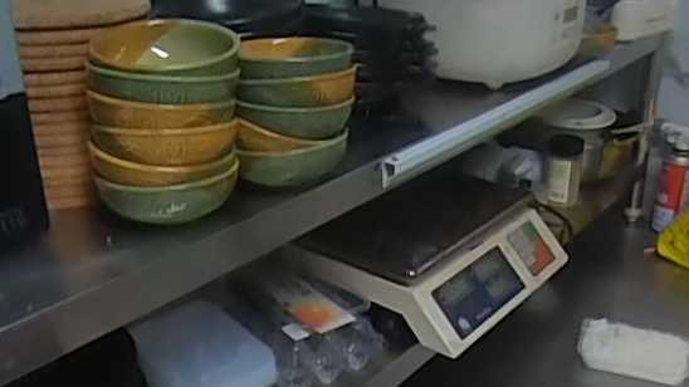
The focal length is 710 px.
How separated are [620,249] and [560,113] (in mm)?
348

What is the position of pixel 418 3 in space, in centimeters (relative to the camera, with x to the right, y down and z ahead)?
(10.1, -26.1, 97.0)

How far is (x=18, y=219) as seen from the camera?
582 mm

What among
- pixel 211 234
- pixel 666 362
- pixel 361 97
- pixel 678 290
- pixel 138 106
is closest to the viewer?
pixel 138 106

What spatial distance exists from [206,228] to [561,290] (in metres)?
0.904

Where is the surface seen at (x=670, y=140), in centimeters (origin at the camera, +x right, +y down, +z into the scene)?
(67.4, -11.0, 145.9)

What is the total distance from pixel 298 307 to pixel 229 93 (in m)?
0.367

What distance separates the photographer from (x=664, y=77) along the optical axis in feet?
4.707

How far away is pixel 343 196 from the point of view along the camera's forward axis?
746mm

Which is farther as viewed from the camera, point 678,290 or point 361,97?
point 678,290

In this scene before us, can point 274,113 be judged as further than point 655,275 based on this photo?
No

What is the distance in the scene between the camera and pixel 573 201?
1305 millimetres

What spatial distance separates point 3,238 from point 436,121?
0.553 m

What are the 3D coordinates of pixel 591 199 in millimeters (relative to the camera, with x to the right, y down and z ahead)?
(479, 11, 1371)

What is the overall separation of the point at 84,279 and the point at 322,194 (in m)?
0.250

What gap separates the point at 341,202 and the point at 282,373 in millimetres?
220

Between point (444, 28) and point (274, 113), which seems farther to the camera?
point (444, 28)

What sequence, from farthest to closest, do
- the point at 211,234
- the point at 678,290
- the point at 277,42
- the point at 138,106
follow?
the point at 678,290, the point at 277,42, the point at 211,234, the point at 138,106

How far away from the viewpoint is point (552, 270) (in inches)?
42.56

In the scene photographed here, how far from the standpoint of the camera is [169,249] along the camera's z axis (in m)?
0.616

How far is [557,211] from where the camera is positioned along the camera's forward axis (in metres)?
1.271

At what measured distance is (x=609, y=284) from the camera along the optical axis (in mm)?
1363

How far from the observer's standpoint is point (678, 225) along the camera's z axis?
1.361m
